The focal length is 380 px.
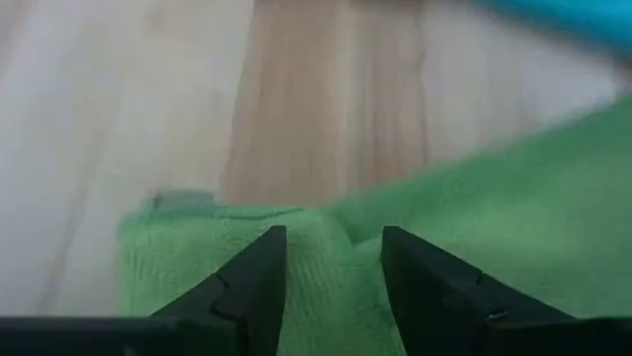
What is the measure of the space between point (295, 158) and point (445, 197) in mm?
55

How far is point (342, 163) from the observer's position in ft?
0.448

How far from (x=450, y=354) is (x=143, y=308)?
81mm

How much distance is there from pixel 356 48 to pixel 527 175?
8.3 centimetres

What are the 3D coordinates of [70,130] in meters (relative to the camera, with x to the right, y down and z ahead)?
(-0.082, -0.016, 0.123)

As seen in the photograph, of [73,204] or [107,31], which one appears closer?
[73,204]

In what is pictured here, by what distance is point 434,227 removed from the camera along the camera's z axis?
0.131 meters

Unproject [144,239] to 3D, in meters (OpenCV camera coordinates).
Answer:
(-0.052, 0.018, 0.112)

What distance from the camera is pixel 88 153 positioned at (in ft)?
0.397

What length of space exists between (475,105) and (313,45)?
7.1 centimetres

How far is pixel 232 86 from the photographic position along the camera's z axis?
0.141 m

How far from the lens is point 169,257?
111 mm

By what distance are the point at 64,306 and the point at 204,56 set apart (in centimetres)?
9.6

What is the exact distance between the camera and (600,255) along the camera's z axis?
0.137 meters

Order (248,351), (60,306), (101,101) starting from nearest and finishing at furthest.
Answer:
(248,351) < (60,306) < (101,101)

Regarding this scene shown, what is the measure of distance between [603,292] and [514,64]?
97 mm

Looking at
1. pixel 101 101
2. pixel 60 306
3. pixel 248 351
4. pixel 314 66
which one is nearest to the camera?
pixel 248 351

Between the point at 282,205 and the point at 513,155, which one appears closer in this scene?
the point at 282,205

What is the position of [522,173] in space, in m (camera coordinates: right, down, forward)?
(0.078, -0.002, 0.146)

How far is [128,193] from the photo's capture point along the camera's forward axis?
11.9 centimetres

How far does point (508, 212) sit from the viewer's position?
0.138m

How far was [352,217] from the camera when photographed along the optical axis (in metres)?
0.128

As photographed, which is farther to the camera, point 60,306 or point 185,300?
point 60,306
